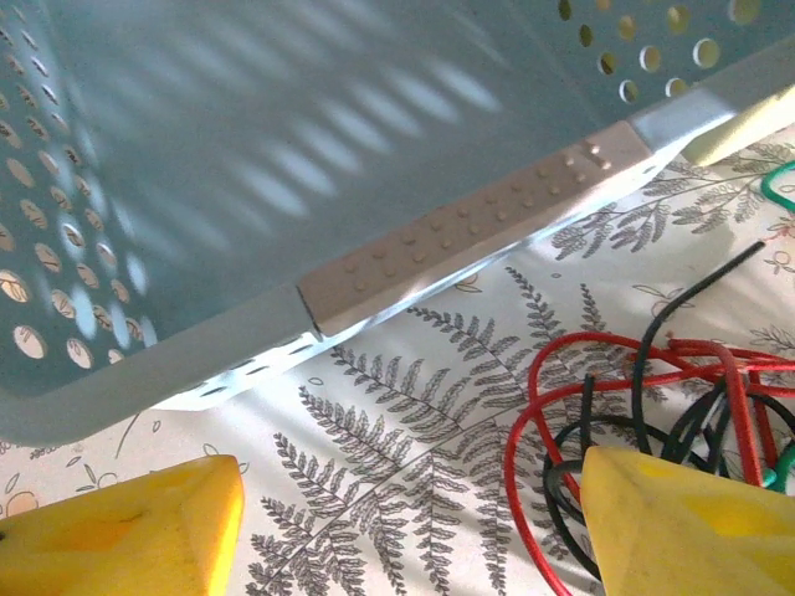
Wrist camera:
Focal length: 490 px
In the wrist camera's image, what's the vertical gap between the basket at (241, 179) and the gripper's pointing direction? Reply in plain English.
In the tool frame, the basket's up/down displacement from the approach line is 3.0 cm up.
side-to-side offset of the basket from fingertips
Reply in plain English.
The lateral move that lines the hand up with the basket is 6.7 cm left.
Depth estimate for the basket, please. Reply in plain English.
The basket appears at a camera distance of 19.5 cm.
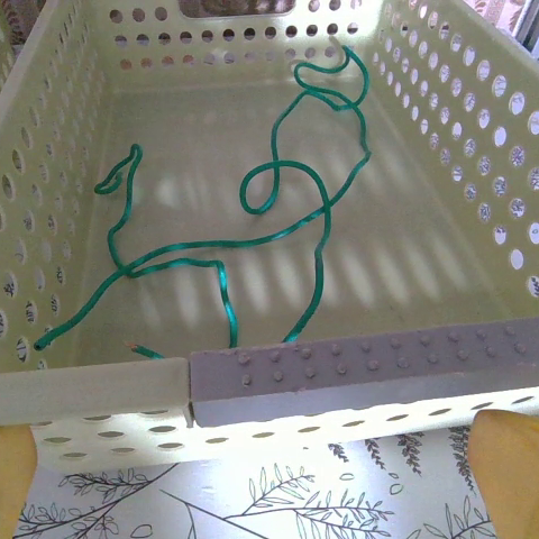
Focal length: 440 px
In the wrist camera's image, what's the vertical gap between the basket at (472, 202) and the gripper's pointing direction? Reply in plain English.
In the tool frame, the basket at (472, 202)'s up/down displacement from the approach line is 1.1 cm up.
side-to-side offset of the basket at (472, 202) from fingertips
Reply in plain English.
The lateral move that lines the hand up with the basket at (472, 202) is 11.1 cm right.
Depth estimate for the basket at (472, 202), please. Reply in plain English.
The basket at (472, 202) appears at a camera distance of 21.4 cm.
